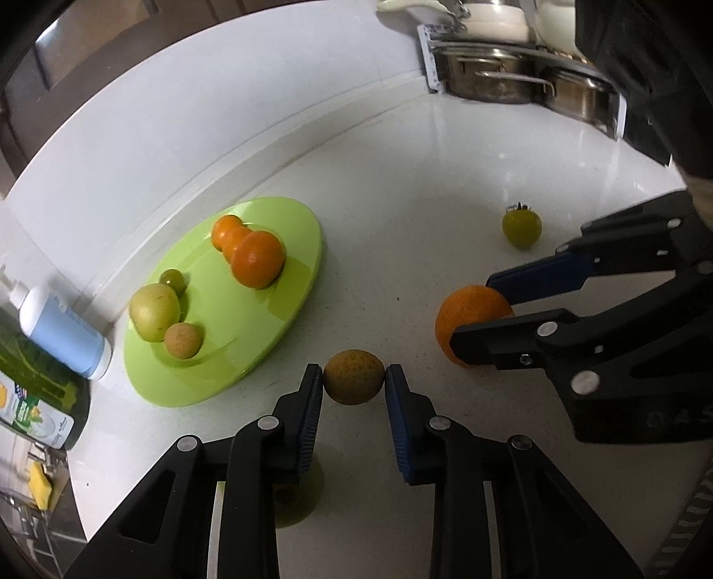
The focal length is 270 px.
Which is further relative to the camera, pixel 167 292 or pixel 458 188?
pixel 458 188

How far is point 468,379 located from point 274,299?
0.14 metres

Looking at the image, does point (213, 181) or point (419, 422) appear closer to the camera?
point (419, 422)

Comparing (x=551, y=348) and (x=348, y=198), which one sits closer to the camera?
(x=551, y=348)

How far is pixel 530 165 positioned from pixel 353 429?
30.4 centimetres

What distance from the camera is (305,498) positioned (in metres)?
0.09

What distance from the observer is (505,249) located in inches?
6.82

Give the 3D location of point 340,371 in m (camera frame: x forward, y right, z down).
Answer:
(0.115, -0.005, 0.030)

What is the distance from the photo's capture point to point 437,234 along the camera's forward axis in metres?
0.20

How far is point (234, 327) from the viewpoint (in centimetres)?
19.0

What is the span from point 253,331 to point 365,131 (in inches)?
13.87

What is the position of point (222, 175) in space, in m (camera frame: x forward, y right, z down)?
(0.299, -0.169, -0.164)

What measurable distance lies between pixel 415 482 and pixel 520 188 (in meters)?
0.26

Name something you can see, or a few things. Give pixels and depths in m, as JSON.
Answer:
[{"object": "small brown round fruit", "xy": [353, 377], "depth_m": 0.114}]

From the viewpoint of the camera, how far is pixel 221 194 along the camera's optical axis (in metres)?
0.31

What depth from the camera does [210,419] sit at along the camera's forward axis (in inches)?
6.12

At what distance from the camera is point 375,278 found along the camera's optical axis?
7.41 inches

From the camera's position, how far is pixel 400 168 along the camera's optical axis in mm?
269
